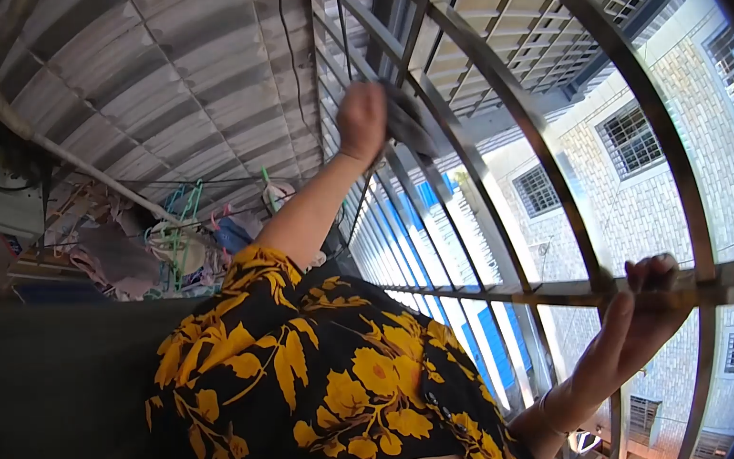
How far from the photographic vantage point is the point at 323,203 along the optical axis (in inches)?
15.28

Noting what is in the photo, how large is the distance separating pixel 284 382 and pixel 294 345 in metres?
0.03

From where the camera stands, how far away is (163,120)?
1.978 feet

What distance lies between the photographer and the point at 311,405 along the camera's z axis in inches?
6.00

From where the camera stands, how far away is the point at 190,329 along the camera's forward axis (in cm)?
16.1

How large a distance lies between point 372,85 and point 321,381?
34.9 centimetres

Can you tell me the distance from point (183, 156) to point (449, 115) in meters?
0.83

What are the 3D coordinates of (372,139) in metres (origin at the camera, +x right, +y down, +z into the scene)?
(0.009, -0.123, 0.390)

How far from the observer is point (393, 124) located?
1.314 ft

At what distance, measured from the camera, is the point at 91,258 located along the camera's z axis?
0.89 meters

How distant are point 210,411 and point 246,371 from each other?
3.4cm

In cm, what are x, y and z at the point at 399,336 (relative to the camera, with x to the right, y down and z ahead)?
(3.4, 10.4, 27.4)

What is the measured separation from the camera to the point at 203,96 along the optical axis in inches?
23.60

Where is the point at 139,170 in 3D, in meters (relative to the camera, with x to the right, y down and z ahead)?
(-0.693, -0.191, 0.692)

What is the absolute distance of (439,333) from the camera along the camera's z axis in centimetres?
40.1

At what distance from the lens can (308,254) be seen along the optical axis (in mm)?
390
